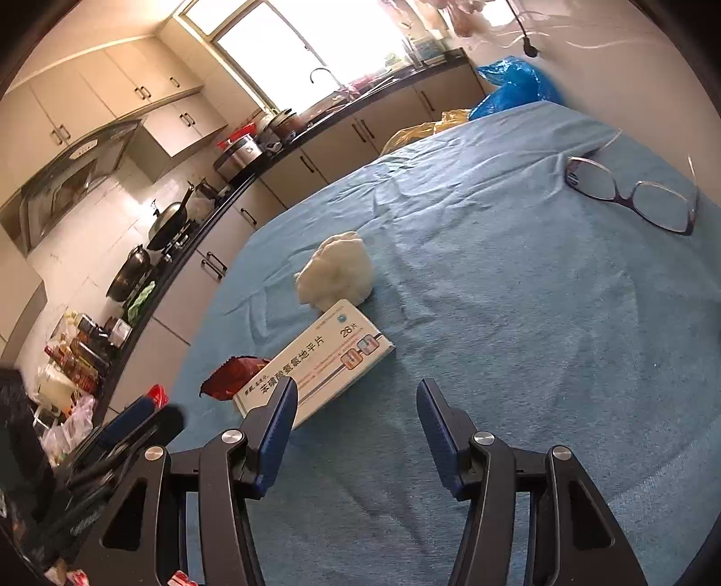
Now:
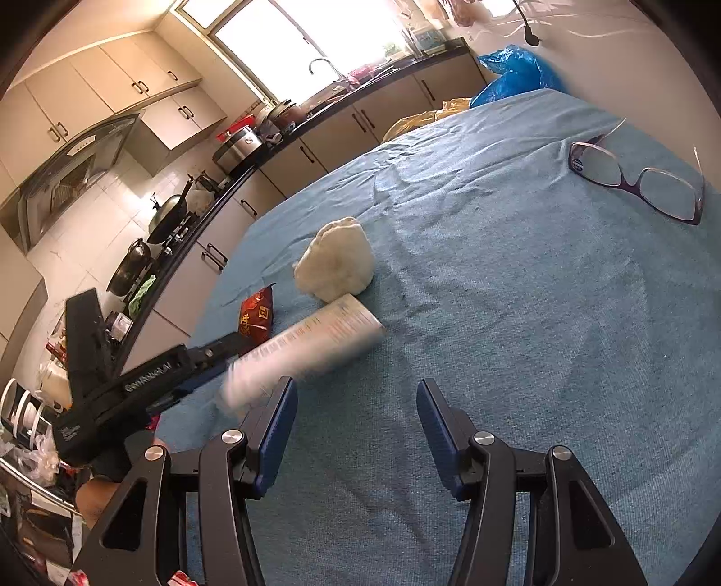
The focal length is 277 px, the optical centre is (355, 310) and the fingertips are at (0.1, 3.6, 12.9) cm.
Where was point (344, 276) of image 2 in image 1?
[344, 288]
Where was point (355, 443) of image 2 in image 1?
[356, 450]
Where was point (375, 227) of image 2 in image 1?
[375, 240]
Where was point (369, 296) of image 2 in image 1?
[369, 308]
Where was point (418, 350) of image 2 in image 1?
[416, 361]
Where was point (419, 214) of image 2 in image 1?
[418, 228]
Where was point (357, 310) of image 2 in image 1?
[358, 320]
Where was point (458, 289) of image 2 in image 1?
[455, 302]
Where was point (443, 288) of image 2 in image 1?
[441, 301]
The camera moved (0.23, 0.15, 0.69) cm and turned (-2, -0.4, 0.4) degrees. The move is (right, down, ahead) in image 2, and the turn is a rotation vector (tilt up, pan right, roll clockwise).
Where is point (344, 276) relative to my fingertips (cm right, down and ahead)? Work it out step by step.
Same point in image 1: (344, 288)
Lens distortion: small
Corrected for the turn = (344, 288) rotated by (2, 0.4, -0.4) degrees = (346, 278)
Parallax in x = 346 - 344 = 2 px, too small to triangulate
Estimated depth ≈ 20.6 cm
Right of the camera = (x - centre x) * depth / focal length = (344 - 355) * 20.6 / 277 = -0.8 cm
Down from the camera = (y - centre y) * depth / focal length = (276 - 310) * 20.6 / 277 = -2.5 cm
From the fingertips = (right, down, depth) - fingertips = (-0.8, -2.5, 20.6) - (0.1, 3.6, 12.9) = (-0.9, -6.1, 7.7) cm
Would closing now pinch that exact spot? no
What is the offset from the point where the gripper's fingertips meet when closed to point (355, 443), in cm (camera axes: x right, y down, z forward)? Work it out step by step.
Same point in image 1: (356, 450)
Lens distortion: small
Corrected for the turn = (356, 450) rotated by (2, 0.4, -0.4) degrees = (359, 438)
Parallax in y = 438 - 443 = -5 px, too small to triangulate
Estimated depth ≈ 14.5 cm
Right of the camera ≈ 0.0 cm
Down from the camera ≈ 7.6 cm
From the fingertips = (right, down, depth) - fingertips = (0.0, 7.6, 14.5) - (0.1, 3.6, 12.9) = (-0.1, 4.0, 1.6) cm
Would closing now pinch that exact spot? no
